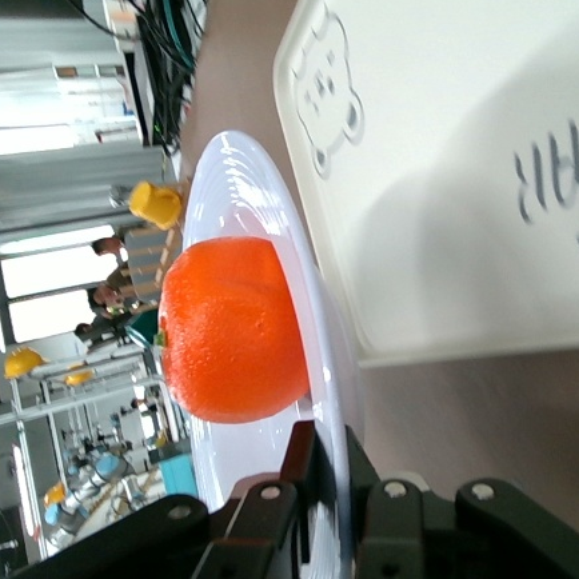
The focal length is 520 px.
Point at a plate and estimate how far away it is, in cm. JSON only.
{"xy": [238, 192], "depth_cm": 21.4}
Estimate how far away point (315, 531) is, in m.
0.136
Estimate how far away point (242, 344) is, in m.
0.178
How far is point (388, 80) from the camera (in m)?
0.307
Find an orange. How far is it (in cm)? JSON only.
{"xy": [232, 352], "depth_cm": 17.8}
